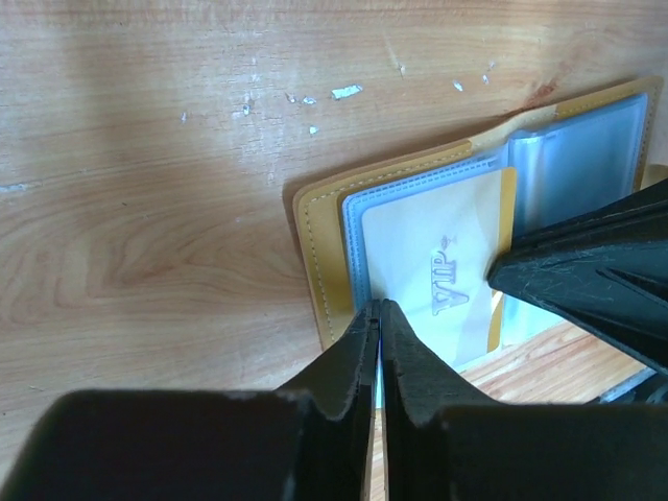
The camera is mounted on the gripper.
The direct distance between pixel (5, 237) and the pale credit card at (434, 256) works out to 0.11 m.
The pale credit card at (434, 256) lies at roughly 0.15 m from the camera.
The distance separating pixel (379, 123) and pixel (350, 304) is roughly 0.06 m.
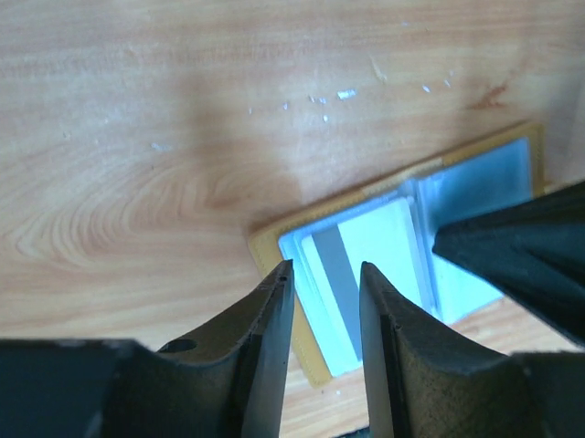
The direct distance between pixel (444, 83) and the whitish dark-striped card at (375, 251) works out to 0.09 m.
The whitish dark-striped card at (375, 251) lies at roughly 0.20 m from the camera.
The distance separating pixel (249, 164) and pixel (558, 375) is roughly 0.15 m.
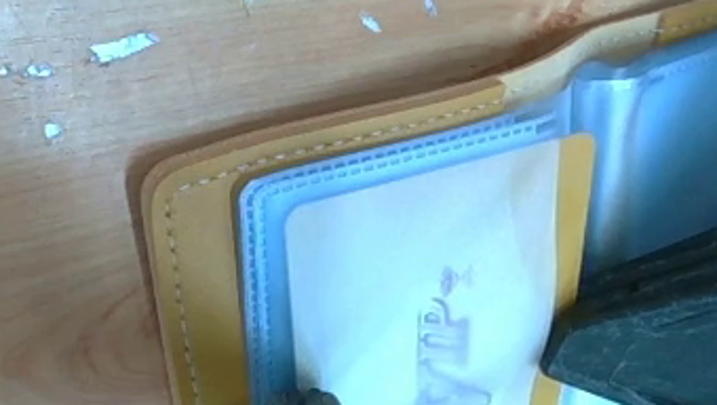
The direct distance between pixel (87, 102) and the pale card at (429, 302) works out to 0.07 m.
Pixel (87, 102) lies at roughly 0.11 m from the camera.
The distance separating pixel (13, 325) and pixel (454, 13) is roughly 0.08 m.
